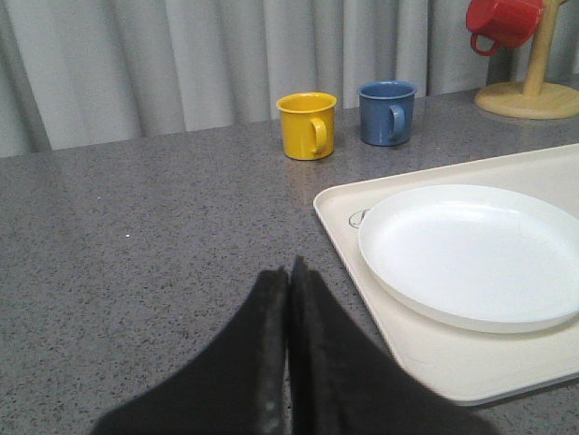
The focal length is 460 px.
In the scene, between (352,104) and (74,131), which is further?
(352,104)

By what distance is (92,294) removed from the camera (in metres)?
0.394

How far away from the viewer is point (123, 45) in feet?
2.143

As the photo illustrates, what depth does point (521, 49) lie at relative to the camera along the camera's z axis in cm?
76.5

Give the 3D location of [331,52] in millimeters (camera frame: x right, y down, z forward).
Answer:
(68, -265, 730)

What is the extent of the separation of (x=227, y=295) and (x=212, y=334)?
1.50 inches

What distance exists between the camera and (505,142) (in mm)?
595

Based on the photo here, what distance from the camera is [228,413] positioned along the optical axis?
6.2 centimetres

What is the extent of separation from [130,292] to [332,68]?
510 mm

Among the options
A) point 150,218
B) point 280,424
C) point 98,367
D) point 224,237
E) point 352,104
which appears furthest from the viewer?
point 352,104

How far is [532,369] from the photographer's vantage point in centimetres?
29.4

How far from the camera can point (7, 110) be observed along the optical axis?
2.139ft

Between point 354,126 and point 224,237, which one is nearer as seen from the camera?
point 224,237

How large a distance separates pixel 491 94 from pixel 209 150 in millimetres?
456

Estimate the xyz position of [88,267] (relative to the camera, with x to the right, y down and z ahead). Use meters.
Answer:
(-0.185, 0.045, 0.428)

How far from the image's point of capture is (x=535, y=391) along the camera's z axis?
0.282 m

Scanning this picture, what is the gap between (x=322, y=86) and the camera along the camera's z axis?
75.6 centimetres

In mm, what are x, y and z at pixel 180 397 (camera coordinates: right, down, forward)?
(-15, 25, 66)

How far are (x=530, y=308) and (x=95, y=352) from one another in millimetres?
315

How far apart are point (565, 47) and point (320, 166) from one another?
0.516 m

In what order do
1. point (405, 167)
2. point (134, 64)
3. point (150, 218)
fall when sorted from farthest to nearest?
point (134, 64)
point (405, 167)
point (150, 218)

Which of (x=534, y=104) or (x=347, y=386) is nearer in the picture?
(x=347, y=386)

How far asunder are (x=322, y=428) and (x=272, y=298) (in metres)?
0.038
